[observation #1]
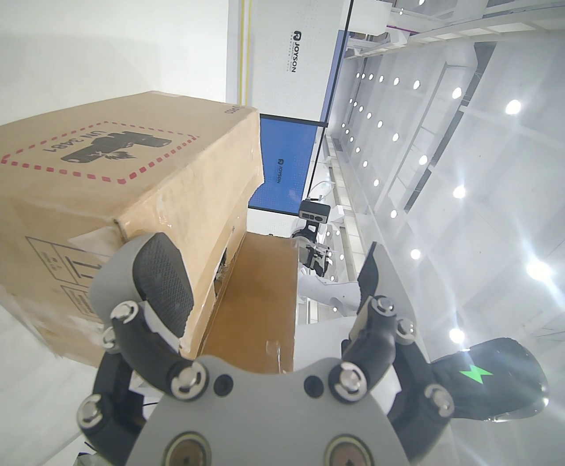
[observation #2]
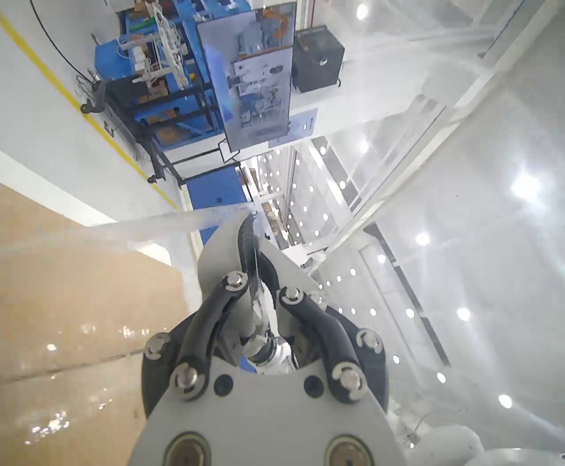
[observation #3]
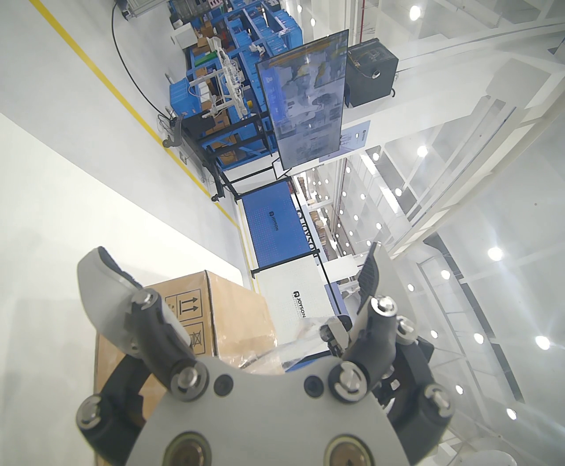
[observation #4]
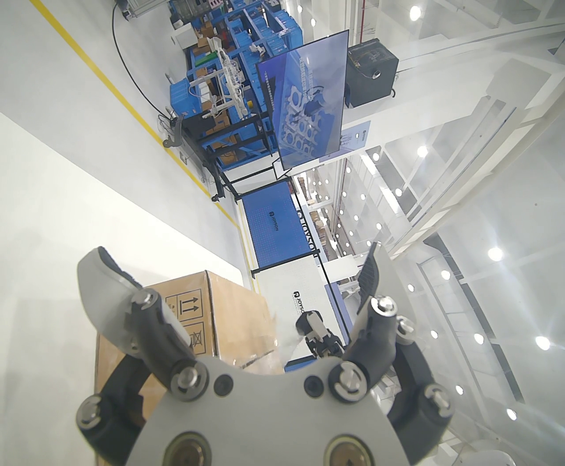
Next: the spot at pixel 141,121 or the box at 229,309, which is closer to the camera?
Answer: box at 229,309
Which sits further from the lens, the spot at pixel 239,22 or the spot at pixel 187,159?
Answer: spot at pixel 239,22
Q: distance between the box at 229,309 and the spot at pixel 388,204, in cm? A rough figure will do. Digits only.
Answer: 603
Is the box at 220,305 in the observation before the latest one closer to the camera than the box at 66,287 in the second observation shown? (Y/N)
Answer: N
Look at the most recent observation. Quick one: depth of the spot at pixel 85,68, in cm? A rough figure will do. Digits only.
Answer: 122
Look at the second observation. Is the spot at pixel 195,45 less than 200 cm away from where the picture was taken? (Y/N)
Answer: N
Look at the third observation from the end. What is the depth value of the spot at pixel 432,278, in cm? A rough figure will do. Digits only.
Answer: 423
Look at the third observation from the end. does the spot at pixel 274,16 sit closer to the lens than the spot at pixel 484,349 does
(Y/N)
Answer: Y
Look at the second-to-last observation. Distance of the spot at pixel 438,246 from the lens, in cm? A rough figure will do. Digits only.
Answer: 501
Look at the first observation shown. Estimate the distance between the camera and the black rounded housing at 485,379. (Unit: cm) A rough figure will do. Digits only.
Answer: 41
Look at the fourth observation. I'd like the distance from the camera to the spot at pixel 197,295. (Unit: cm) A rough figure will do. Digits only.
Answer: 25
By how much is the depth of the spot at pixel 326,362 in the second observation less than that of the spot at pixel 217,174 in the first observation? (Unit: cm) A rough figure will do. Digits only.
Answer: 11
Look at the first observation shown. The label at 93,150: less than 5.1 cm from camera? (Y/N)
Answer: N
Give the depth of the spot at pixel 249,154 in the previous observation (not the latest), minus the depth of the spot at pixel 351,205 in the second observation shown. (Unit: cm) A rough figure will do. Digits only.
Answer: -228
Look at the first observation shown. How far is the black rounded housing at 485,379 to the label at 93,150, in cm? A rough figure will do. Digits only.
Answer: 73
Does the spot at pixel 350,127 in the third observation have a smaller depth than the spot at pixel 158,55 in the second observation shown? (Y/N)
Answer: N
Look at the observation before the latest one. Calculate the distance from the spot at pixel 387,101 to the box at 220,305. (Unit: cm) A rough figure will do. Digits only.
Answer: 408
